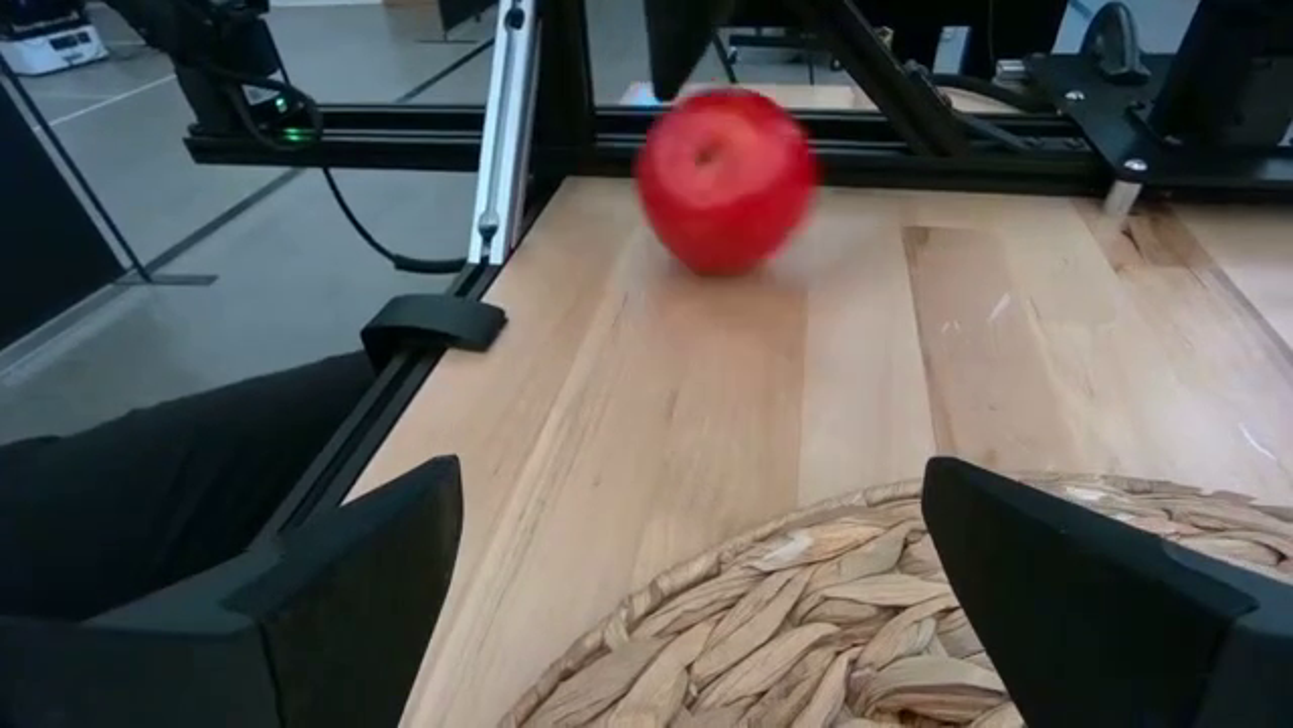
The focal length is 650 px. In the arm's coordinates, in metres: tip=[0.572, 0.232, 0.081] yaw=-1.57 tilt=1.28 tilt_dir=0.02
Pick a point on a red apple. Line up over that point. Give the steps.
Red apple: pixel (724, 170)
Spot straight below the gripper: (708, 694)
Error right in the image ≈ 0.021 m
Error up in the image ≈ 0.192 m
Image right, in the arm's axes = (cos(yaw), sin(yaw)) = (cos(-1.57), sin(-1.57)) = (0.001, -1.000)
Image up, in the arm's axes = (-sin(yaw), cos(yaw)) = (1.000, 0.001)
Move = error right × image right + error up × image up = 0.021 × (0.001, -1.000) + 0.192 × (1.000, 0.001) = (0.192, -0.021) m
Target = tip + move = (0.572, 0.232) + (0.192, -0.021) = (0.764, 0.211) m
Length of the move = √(0.192² + (-0.021)²) = 0.193 m
Lined up already (within 0.02 m)? 0.193 ≥ 0.02, so no
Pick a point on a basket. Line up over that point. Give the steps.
Basket: pixel (801, 629)
Spot straight below the gripper: (708, 694)
Error right in the image ≈ 0.025 m
Error up in the image ≈ 0.015 m
Image right, in the arm's axes = (cos(yaw), sin(yaw)) = (cos(-1.57), sin(-1.57)) = (0.001, -1.000)
Image up, in the arm's axes = (-sin(yaw), cos(yaw)) = (1.000, 0.001)
Move = error right × image right + error up × image up = 0.025 × (0.001, -1.000) + 0.015 × (1.000, 0.001) = (0.015, -0.025) m
Target = tip + move = (0.572, 0.232) + (0.015, -0.025) = (0.587, 0.207) m
Length of the move = √(0.015² + (-0.025)²) = 0.029 m
Lined up already (within 0.02 m)? 0.029 ≥ 0.02, so no
